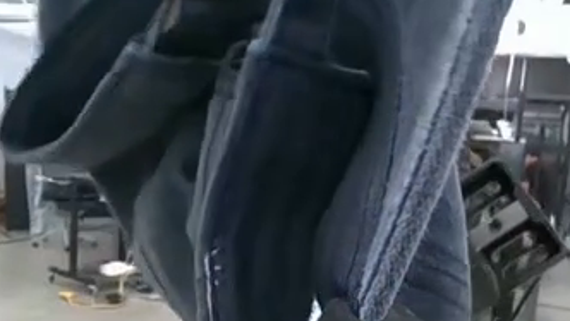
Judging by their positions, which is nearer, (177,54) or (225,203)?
(225,203)

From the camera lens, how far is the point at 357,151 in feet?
0.397

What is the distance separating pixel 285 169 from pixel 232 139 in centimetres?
1.3

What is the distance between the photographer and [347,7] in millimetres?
122

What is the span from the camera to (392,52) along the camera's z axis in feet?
0.382

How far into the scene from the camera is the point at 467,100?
9.9 cm

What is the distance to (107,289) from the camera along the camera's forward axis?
4439 mm

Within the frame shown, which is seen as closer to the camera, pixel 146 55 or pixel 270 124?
pixel 270 124

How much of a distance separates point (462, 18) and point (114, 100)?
90 mm

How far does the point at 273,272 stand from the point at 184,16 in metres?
0.067

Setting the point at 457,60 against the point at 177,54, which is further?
the point at 177,54

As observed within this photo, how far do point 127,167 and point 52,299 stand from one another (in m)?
4.564

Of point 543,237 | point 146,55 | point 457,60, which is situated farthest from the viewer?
point 543,237

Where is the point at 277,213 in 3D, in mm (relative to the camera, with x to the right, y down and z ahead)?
(-2, 12, 121)

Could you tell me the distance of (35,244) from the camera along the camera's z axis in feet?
18.840

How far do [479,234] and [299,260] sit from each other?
16.6 centimetres

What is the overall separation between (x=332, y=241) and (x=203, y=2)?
0.068 metres

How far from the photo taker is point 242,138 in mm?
116

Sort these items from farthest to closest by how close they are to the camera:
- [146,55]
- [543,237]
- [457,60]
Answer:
[543,237], [146,55], [457,60]

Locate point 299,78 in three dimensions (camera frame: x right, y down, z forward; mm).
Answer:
(3, -17, 117)

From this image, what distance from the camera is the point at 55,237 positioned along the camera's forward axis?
216.73 inches

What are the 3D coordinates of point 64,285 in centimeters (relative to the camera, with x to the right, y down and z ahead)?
(-183.2, 104.6, 460.4)

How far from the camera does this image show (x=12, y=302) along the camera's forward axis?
162.56 inches
